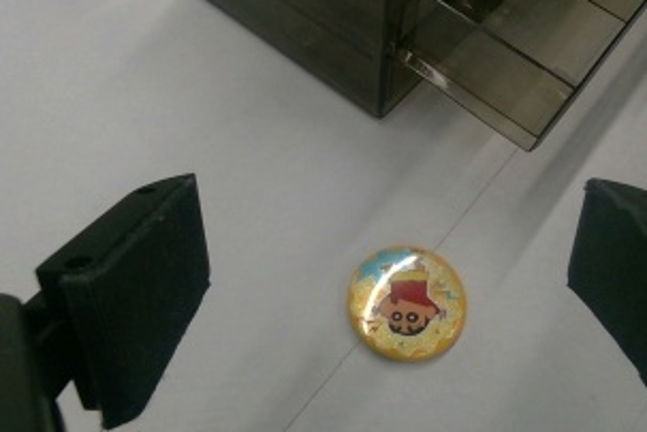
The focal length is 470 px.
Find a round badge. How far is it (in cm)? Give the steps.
Position in the image: (406, 294)
Edge pixels: (349, 303), (464, 303)
Size in pixels = 464 - 349 = 115 px
Physical size: about 4.2 cm
Depth = focal length * physical size / size in pixels = 470 * 4.2 / 115 = 17.2 cm
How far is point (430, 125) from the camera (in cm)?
20.8
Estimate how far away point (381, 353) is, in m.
0.17
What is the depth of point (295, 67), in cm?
22.1
